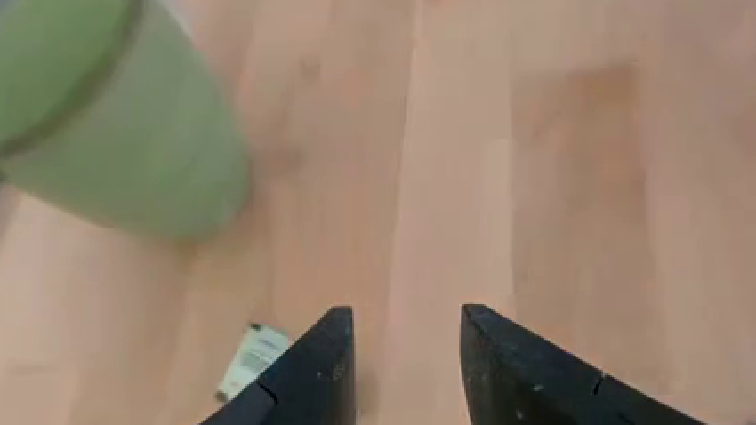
Prompt: Whats the length of the green mug seen at 86,111
(Unit: centimeters)
Response: Somewhere around 11.6 cm.

Prompt: How wide is the green mug seen at 86,111, for grasping purposes? (Unit: centimeters)
Response: 7.6 cm, roughly.

